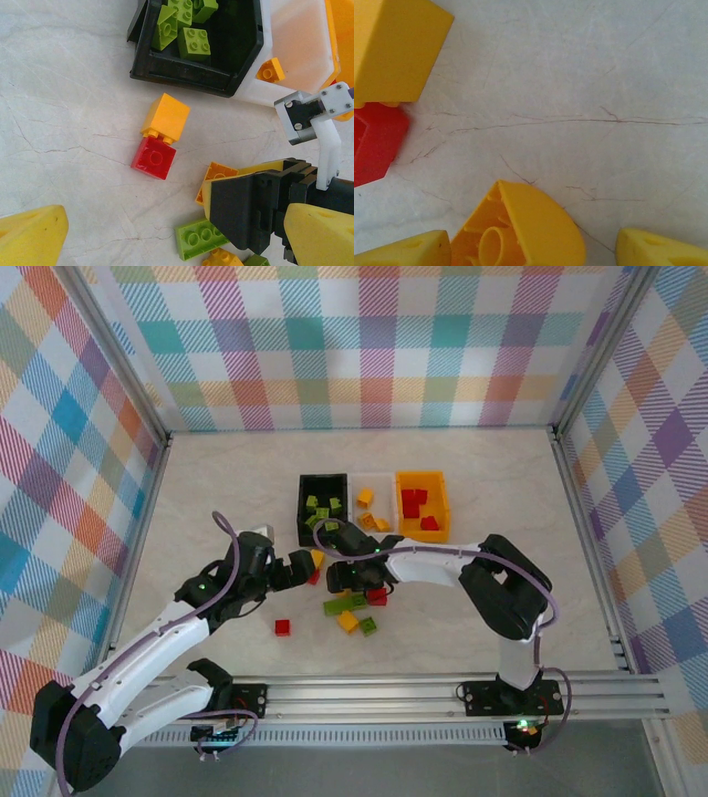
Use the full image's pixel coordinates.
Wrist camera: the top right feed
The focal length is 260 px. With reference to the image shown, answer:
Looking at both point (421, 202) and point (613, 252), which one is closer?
point (613, 252)

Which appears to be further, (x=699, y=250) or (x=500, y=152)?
(x=500, y=152)

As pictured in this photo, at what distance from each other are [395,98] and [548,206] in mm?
70

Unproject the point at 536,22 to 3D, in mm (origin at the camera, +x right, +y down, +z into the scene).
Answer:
(2, -38, 92)

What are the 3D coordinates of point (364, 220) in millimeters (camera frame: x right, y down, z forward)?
(-85, 45, 130)

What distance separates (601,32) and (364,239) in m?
0.148

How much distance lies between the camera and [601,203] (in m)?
0.093

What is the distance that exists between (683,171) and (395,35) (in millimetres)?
101

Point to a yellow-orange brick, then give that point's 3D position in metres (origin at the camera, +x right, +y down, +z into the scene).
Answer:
(525, 239), at (-0.002, 0.029, 0.069)

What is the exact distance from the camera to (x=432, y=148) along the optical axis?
0.112 meters

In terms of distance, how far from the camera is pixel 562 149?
95 mm

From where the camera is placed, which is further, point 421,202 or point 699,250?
point 421,202

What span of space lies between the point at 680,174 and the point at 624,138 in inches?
0.82

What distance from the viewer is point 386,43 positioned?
0.082 meters

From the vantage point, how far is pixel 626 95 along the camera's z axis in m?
0.086

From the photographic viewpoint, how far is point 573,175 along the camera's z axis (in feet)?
0.311

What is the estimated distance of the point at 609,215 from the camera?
0.092 m

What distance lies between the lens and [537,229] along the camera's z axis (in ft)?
0.249
